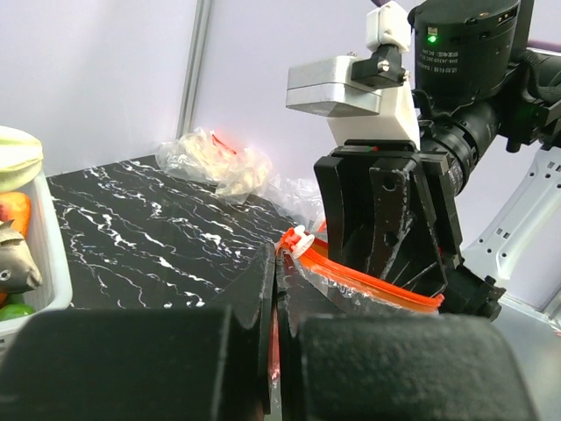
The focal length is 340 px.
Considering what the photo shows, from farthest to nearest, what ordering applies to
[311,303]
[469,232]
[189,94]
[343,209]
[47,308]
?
[189,94] > [469,232] > [47,308] > [343,209] > [311,303]

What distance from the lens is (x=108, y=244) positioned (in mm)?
553

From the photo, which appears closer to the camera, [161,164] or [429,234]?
[429,234]

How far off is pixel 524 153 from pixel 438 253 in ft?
2.047

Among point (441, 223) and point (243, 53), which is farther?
point (243, 53)

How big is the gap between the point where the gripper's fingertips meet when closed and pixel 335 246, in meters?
0.087

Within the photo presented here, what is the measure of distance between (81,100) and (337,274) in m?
0.716

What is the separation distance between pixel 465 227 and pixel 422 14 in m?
0.668

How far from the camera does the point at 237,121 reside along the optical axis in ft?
3.045

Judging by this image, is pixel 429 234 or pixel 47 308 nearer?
pixel 429 234

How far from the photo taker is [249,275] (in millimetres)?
110

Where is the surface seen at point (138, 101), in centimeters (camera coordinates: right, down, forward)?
(-34.3, -27.0, 81.6)

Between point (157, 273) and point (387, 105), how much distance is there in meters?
0.450

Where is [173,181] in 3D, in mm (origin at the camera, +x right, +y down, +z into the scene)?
(-264, -79, 830)

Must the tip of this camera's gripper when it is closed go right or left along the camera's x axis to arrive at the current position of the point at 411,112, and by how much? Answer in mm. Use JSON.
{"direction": "right", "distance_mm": 75}

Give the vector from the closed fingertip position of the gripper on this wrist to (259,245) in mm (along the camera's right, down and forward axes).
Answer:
(-43, 43, 534)

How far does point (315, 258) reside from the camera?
165mm

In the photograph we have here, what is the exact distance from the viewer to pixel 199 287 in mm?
524

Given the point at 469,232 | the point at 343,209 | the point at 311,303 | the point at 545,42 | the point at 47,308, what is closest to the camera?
the point at 311,303

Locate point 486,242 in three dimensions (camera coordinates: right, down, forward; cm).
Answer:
(29.0, 4.1, 48.0)

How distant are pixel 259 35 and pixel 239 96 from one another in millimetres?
155

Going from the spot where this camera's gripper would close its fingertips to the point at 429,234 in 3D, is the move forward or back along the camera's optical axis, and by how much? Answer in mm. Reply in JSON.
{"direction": "forward", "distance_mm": 47}

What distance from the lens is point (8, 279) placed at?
32.0cm

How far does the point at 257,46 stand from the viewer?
84.1 cm

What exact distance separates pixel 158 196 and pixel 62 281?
17.09 inches

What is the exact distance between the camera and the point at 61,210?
0.599 m

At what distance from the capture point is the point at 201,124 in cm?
98.1
